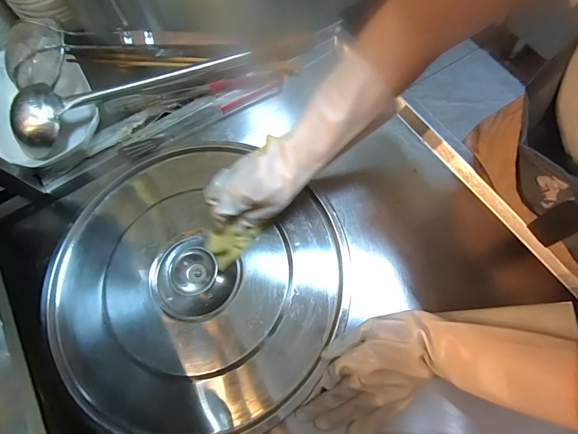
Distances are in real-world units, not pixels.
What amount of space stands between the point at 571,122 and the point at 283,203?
0.275m

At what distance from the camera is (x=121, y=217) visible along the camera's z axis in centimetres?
47.6

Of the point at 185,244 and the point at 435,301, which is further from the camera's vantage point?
the point at 185,244

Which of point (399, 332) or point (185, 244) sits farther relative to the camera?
point (185, 244)

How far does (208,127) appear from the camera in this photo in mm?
536

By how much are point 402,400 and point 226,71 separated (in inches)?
20.49

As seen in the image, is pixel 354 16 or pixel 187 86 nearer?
pixel 187 86

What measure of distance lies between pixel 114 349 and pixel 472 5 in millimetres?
530

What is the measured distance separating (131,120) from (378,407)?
1.747 ft

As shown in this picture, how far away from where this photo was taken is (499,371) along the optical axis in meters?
0.298

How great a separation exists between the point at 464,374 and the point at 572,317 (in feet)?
0.359

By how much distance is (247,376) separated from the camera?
0.393 m

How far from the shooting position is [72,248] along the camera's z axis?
0.450m

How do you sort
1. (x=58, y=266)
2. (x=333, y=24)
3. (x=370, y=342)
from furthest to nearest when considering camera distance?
(x=333, y=24) → (x=58, y=266) → (x=370, y=342)

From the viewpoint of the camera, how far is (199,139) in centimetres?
53.7

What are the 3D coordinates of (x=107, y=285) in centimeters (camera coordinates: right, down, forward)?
(-23.6, 8.9, 43.7)

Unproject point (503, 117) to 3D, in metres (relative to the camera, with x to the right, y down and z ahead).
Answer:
(0.271, -0.125, 0.417)

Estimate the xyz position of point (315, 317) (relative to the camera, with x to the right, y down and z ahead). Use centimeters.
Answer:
(3.3, 12.5, 41.6)

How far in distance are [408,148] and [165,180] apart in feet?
1.203

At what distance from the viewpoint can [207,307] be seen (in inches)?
17.24

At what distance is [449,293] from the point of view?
0.415 metres

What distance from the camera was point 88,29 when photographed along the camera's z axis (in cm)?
52.5

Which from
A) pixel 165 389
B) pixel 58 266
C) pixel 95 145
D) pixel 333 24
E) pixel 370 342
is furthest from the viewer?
pixel 333 24
